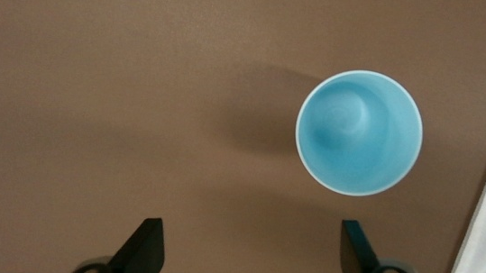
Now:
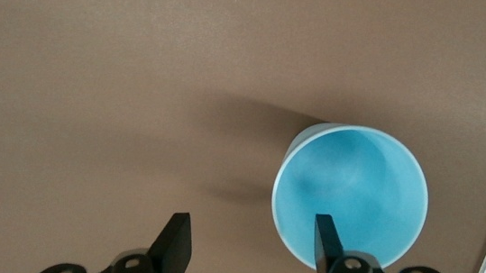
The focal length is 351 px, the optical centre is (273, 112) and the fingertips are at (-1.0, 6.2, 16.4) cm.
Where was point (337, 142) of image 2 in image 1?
[346, 94]
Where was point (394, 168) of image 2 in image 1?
[395, 116]
